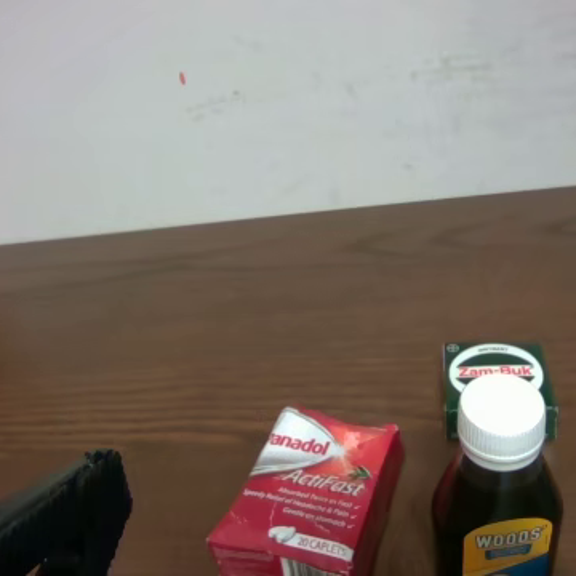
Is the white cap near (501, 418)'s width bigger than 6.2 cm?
no
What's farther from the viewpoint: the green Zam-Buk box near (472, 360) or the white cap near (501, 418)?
The green Zam-Buk box, by depth.
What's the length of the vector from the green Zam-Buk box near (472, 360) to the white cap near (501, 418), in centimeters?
About 15.3 cm apart.
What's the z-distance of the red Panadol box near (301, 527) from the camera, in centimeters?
Around 23.5 cm.
